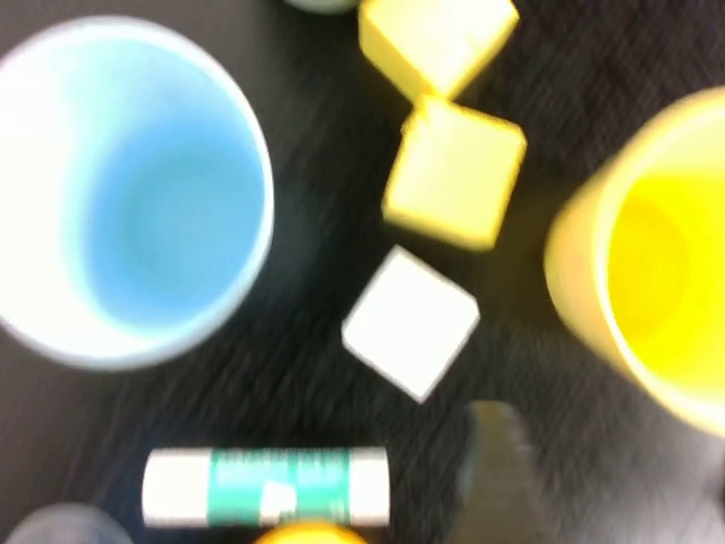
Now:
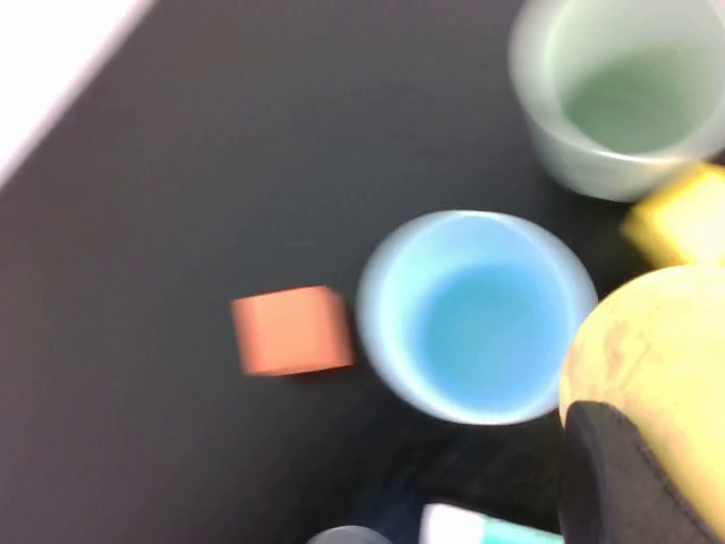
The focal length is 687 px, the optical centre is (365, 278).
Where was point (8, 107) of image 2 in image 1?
out of view
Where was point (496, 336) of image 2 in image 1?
[206, 220]
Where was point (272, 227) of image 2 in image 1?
out of view
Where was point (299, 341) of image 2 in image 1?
out of view
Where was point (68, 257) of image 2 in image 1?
out of view
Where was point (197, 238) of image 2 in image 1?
out of view
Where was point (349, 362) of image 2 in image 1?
hidden
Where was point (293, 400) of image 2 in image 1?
out of view
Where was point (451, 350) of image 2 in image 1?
[150, 251]
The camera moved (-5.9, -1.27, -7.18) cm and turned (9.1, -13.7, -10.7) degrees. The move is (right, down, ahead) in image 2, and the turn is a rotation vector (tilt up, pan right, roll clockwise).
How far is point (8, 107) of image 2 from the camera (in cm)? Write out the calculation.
Match in image 1: out of view, so can't triangulate
Depth ~ 42.7 cm
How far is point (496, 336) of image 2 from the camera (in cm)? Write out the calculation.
Match in image 1: (206, 220)
Lens distortion: small
With the camera's turn undone = (206, 220) rotated by (-9.1, 13.7, 10.7) degrees = (376, 317)
Parallax in x = 376 - 496 = -120 px
Pixels from centre = 376 - 365 = 11 px
Depth = (focal length * move right - pixels from centre * move ahead) / parallax = (687 * (-5.9) - 11 * (-7.18)) / (-120) = (-4053.3 - (-78.98)) / (-120) = -3974.32 / (-120) = 33.1 cm
